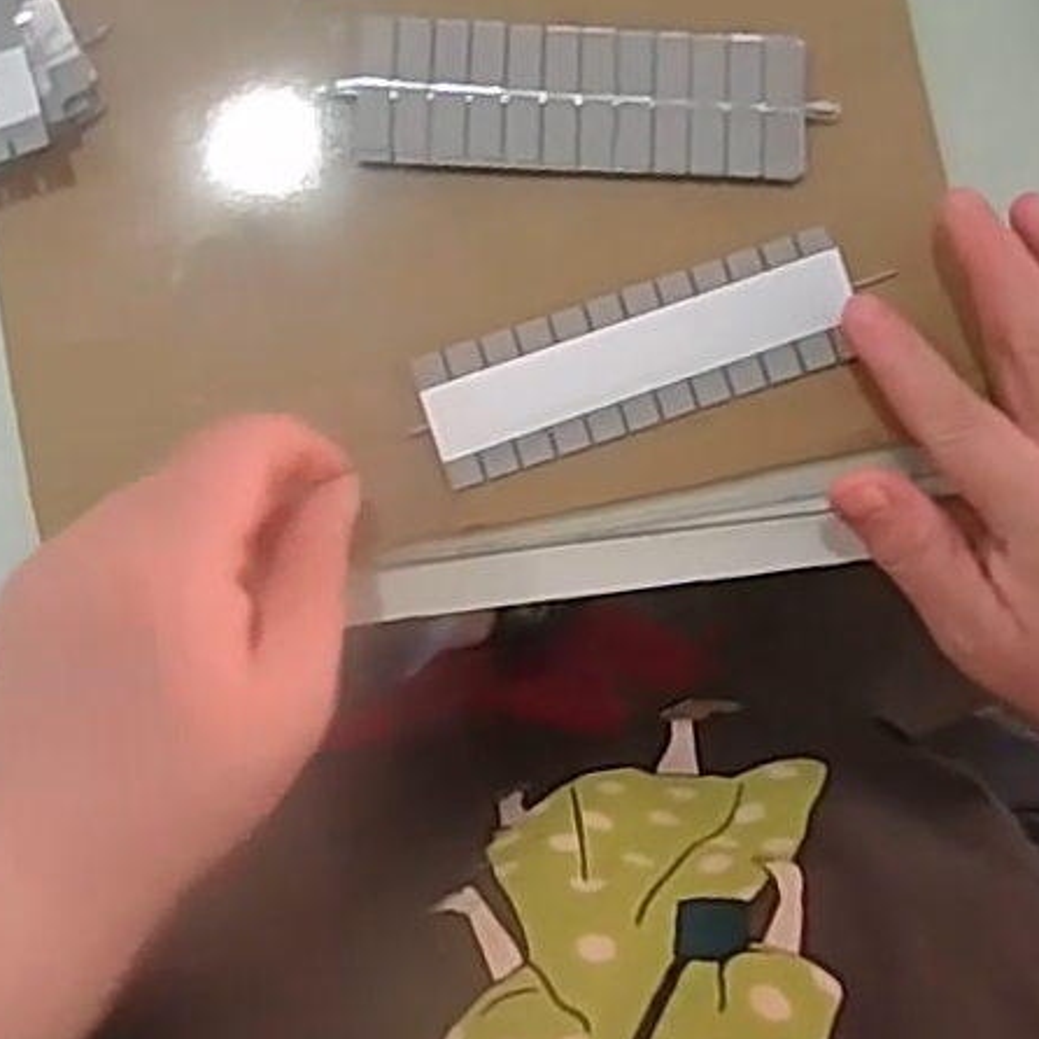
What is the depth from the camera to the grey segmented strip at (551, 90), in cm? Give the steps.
Opposite edges: (331, 90), (833, 113)
Real span parallel to the image plane: about 14.4 cm
Span in the image = sqrt((833 - 331)^2 + (113 - 90)^2) = 503 px
Focal length: about 1350 px
Distance from the camera = focal length * real span / span in the image = 1350 * 14.4 / 503 = 38.6 cm
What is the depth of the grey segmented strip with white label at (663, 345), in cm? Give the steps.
Opposite edges: (428, 434), (855, 290)
Real span parallel to the image plane: about 12.8 cm
Span in the image = sqrt((855 - 428)^2 + (434 - 290)^2) = 451 px
Distance from the camera = focal length * real span / span in the image = 1350 * 12.8 / 451 = 38.3 cm
